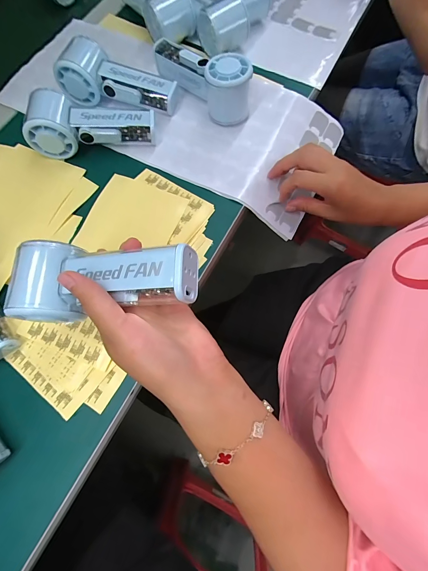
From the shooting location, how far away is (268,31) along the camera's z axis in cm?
46.4

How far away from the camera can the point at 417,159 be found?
1.998ft

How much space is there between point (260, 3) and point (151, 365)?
1.779 feet

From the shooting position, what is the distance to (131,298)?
20.0 centimetres

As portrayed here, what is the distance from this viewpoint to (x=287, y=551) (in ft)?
0.64

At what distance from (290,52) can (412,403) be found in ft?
1.82

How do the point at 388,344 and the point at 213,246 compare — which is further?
the point at 213,246

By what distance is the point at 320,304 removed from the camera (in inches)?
14.42

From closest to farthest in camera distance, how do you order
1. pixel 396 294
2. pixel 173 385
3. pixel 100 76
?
1. pixel 173 385
2. pixel 396 294
3. pixel 100 76

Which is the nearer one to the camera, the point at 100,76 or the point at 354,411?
the point at 354,411

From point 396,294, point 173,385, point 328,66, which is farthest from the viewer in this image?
point 328,66

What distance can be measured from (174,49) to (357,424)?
480mm

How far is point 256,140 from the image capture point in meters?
0.37

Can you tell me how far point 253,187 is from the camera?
355mm

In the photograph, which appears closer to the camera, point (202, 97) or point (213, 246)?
point (213, 246)

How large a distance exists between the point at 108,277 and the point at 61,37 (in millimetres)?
493

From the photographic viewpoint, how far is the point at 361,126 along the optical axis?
2.112 ft

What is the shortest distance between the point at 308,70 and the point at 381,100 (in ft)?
0.79

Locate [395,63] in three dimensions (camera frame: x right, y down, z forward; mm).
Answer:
(439, -539, 679)

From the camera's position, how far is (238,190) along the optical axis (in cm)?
35.0

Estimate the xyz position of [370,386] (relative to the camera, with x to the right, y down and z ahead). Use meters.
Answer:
(0.106, 0.068, 0.189)

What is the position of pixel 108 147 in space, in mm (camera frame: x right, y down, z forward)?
(-139, -183, 370)

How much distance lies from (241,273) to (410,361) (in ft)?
2.95
